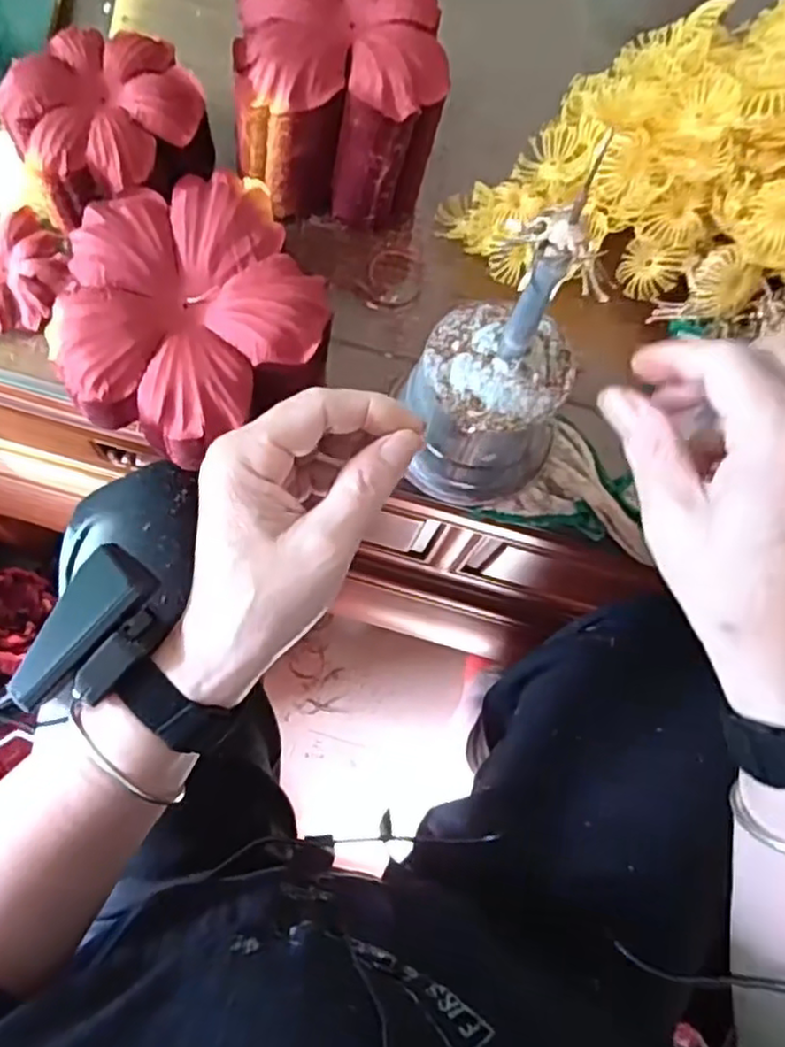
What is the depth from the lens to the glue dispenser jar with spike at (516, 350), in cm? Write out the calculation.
Edges: (607, 134), (487, 508)
Physical span parallel to the image plane ~ 17.0 cm
Span in pixels = sqrt((607 - 487)**2 + (508 - 134)**2) = 393 px
Focal length ~ 710 px
Depth = focal length * physical span / span in pixels = 710 * 17.0 / 393 = 30.7 cm
